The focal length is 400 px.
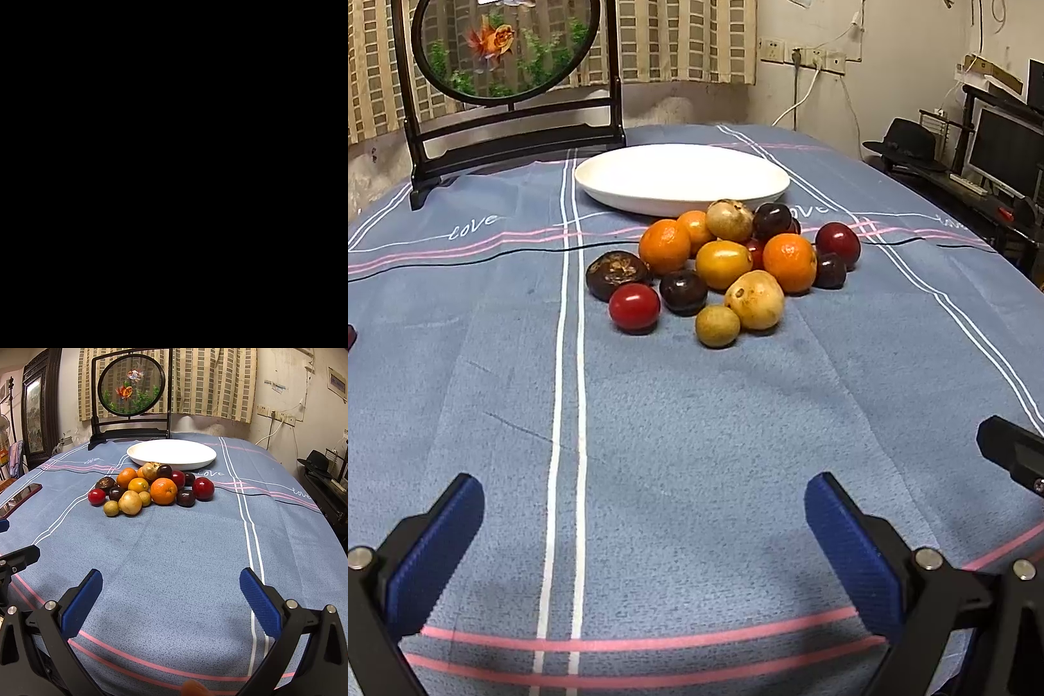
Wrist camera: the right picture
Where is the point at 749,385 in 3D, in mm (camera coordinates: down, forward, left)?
(21, 216, -30)

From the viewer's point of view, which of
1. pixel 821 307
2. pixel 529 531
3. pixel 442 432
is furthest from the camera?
pixel 821 307

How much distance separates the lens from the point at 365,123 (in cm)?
74.4

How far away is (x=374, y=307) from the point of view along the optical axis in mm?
262

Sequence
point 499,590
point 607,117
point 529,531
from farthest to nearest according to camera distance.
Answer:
point 607,117
point 529,531
point 499,590

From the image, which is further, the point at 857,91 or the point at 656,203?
the point at 857,91

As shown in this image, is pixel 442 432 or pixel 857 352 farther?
pixel 857 352

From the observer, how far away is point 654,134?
26.55 inches

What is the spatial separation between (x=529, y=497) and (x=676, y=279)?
0.554ft

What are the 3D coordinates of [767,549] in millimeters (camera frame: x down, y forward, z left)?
(79, 142, -31)

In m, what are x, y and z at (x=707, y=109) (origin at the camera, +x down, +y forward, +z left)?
(-0.792, 1.148, -0.063)

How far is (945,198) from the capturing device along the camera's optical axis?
40.63 inches

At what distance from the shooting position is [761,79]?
3.625 feet

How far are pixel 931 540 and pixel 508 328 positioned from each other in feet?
0.910

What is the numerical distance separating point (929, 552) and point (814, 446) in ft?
0.393

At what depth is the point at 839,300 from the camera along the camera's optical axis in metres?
0.291

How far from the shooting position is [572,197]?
0.425 m

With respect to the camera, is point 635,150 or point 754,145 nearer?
point 635,150

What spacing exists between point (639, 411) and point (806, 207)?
32.7 centimetres

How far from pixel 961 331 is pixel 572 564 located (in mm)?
317

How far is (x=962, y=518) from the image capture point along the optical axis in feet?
0.490

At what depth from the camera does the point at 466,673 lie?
8.5 centimetres

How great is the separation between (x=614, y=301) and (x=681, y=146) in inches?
15.38
